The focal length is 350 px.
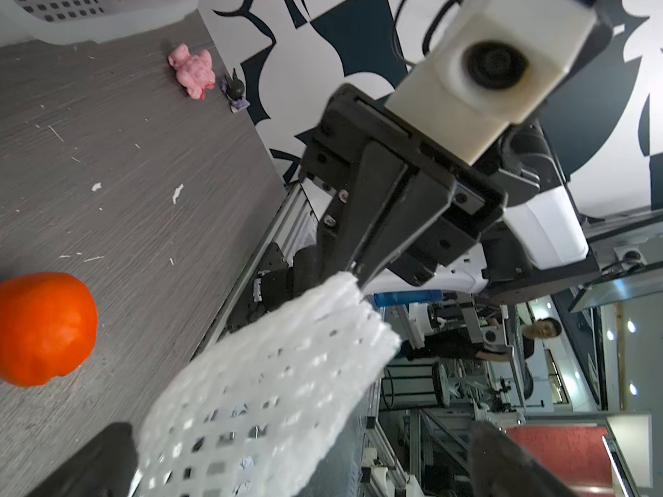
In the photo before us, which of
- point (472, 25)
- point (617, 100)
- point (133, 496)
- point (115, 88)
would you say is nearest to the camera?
point (472, 25)

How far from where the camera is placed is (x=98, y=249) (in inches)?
12.77

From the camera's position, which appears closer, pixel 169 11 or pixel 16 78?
pixel 16 78

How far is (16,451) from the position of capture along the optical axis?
23.4 cm

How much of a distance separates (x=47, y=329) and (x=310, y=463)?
0.223m

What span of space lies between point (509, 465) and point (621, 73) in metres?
0.705

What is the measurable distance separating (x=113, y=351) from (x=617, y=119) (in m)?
0.793

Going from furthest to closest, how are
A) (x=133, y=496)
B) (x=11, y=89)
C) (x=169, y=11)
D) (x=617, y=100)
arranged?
1. (x=617, y=100)
2. (x=169, y=11)
3. (x=133, y=496)
4. (x=11, y=89)

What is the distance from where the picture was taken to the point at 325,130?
175 mm

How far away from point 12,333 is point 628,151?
2.781ft

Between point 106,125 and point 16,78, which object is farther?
point 106,125

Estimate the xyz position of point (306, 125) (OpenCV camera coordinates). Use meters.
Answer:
(-0.056, -0.239, 0.717)

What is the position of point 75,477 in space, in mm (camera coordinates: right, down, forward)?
(-54, 45, 67)

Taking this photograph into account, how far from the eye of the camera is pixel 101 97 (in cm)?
36.2

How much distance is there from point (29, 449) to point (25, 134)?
0.814 feet

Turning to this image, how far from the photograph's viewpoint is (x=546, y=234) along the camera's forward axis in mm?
396

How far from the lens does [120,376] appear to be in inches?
12.55

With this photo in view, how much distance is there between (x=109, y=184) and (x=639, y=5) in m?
0.740

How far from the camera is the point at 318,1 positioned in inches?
23.69

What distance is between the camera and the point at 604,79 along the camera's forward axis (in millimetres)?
591

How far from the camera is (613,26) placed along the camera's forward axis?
55.4 centimetres

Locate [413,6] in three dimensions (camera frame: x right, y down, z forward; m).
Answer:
(0.130, -0.372, 0.588)

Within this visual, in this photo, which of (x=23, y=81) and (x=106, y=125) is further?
(x=106, y=125)
